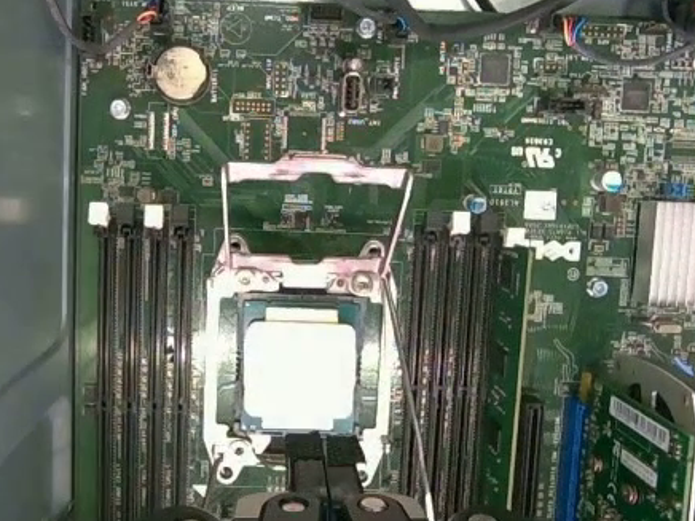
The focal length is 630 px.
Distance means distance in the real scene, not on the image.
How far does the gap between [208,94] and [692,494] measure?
21.6cm

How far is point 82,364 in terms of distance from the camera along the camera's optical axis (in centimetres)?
25.3

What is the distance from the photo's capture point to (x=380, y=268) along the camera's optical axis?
0.256 metres

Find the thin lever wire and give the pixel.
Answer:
[405,367]

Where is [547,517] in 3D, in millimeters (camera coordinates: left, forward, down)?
(-86, 287, 110)

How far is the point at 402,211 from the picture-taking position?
0.253 m

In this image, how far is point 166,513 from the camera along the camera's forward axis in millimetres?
109

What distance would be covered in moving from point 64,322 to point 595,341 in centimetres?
21.9

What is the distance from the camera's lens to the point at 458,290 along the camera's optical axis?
10.47 inches

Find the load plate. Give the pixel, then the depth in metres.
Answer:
[313, 188], 0.254 metres

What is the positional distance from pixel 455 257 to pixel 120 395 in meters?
0.148

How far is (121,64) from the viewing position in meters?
0.238

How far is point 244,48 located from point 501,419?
6.95 inches

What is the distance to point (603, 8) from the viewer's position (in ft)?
0.884

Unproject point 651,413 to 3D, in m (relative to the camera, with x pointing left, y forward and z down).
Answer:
(-0.103, 0.227, 0.052)

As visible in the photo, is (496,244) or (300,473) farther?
(496,244)

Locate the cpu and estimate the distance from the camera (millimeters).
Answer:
[300,376], 256 millimeters

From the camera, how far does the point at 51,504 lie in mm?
254

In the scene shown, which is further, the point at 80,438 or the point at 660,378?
the point at 80,438

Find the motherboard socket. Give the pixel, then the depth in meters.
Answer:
(228, 308), 0.255 meters

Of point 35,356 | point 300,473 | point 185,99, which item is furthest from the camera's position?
point 185,99
